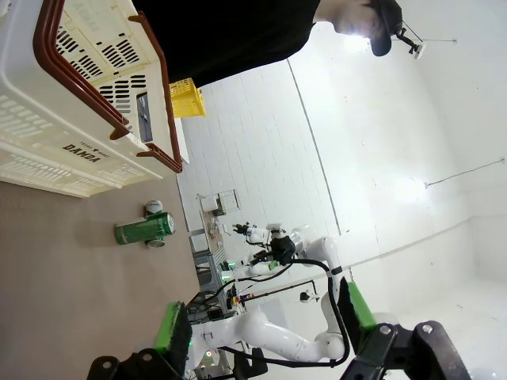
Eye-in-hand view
- the upright can seen at x=143, y=229 vs the table seen at x=64, y=301 nearer: The table.
- the upright can seen at x=143, y=229 est. width: 4.5 centimetres.
- the basket seen at x=72, y=119 camera depth: 20.1 centimetres.
- 3D distance between the table seen at x=64, y=301 and the basket seen at x=72, y=119: 29.4 centimetres.
